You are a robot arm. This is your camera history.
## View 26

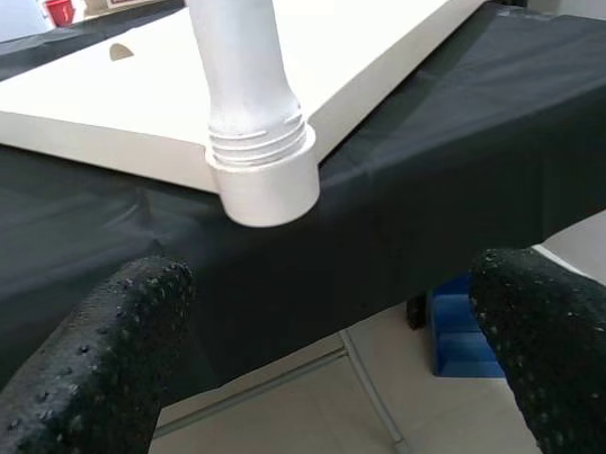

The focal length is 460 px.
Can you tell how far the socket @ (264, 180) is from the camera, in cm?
approximately 20.5cm

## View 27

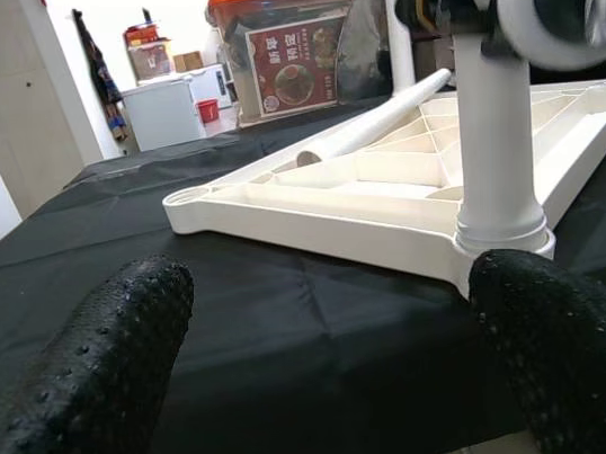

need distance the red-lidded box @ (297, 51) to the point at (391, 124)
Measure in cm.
approximately 36.0cm

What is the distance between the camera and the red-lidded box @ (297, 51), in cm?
approximately 81.4cm

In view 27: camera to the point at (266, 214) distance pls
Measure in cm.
approximately 35.1cm

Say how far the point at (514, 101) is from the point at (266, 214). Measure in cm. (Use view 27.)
approximately 19.7cm

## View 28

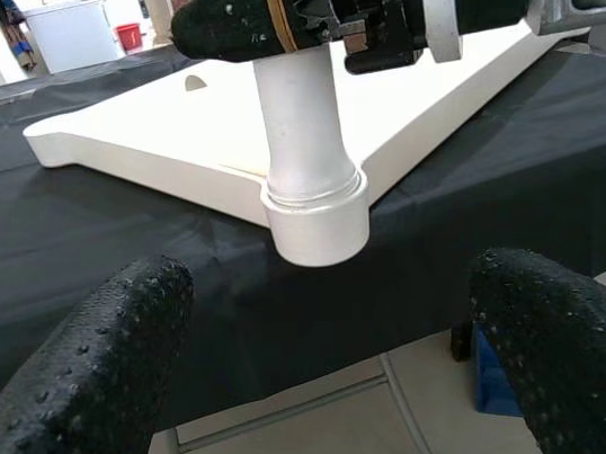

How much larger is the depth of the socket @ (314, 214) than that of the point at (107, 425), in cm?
approximately 13.7cm

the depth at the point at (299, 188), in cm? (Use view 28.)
approximately 19.7cm

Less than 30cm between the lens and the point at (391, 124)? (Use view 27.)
no

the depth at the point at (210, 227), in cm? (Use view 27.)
approximately 40.6cm

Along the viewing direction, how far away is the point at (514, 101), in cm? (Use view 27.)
approximately 20.3cm

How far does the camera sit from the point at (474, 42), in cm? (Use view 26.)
approximately 39.0cm

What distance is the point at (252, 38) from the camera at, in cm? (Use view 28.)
approximately 14.9cm

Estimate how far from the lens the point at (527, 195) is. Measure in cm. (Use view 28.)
approximately 25.3cm

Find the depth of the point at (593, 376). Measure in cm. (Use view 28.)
approximately 6.4cm

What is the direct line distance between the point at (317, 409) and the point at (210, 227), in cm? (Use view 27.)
approximately 21.7cm

